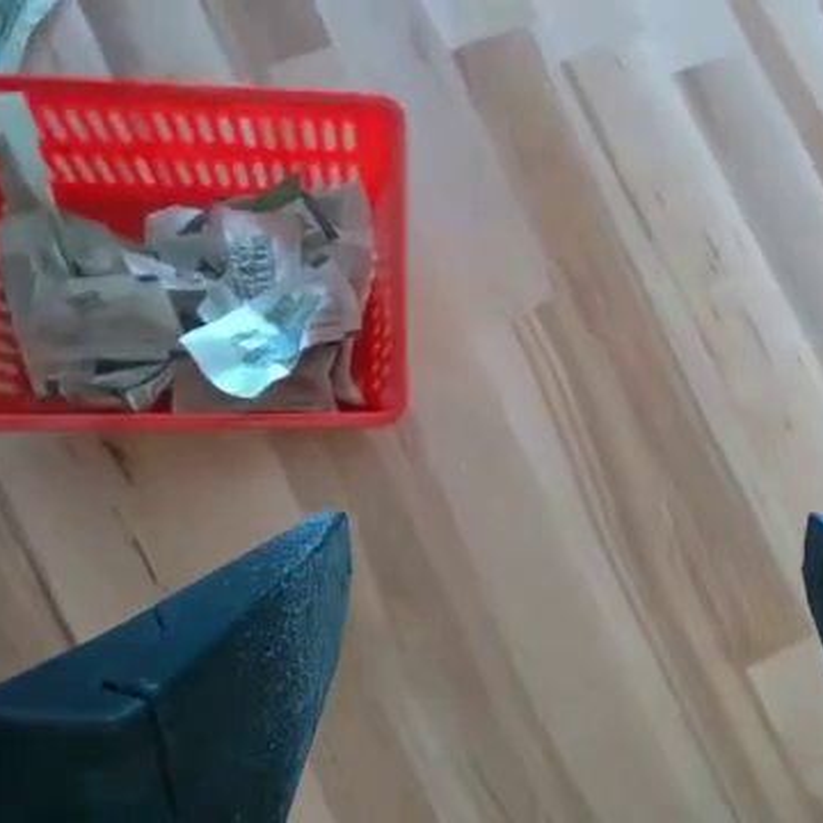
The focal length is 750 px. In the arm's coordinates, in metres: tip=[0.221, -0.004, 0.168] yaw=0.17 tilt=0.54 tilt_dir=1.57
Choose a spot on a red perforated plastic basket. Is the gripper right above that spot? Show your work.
Red perforated plastic basket: at (152, 147)
Where the gripper would land: (499, 544)
Offset right in the image ≈ -0.127 m
Offset up in the image ≈ 0.139 m
Image right, in the arm's axes = (cos(yaw), sin(yaw)) = (cos(0.17), sin(0.17)) = (0.986, 0.169)
Image up, in the arm's axes = (-sin(yaw), cos(yaw)) = (-0.169, 0.986)
Move = offset right × image right + offset up × image up = -0.127 × (0.986, 0.169) + 0.139 × (-0.169, 0.986) = (-0.149, 0.116) m
Goal = tip + move = (0.221, -0.004) + (-0.149, 0.116) = (0.072, 0.112) m
Distance to move = √((-0.149)² + 0.116²) = 0.189 m
Lined up (within 0.02 m)? 0.189 ≥ 0.02, so no
